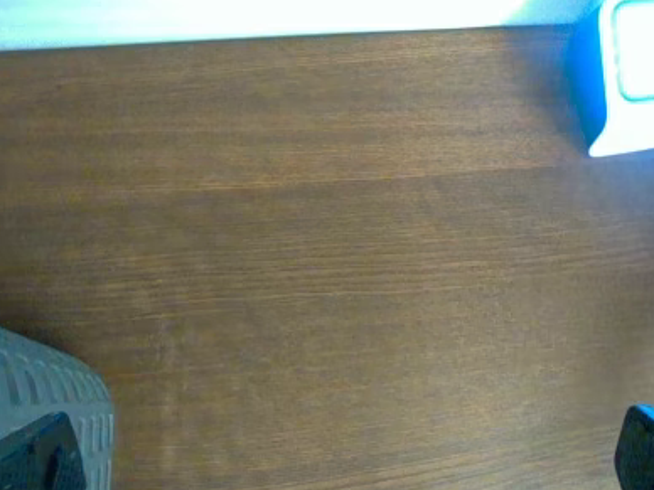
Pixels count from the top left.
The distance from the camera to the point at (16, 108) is 50.1 centimetres.
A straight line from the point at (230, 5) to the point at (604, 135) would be 34.6 centimetres long.
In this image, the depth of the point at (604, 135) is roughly 46.7 centimetres.
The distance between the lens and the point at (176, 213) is 48.2 centimetres.
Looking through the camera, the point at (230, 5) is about 48.0 centimetres away.
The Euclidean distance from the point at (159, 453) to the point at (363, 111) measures 34.0 centimetres.
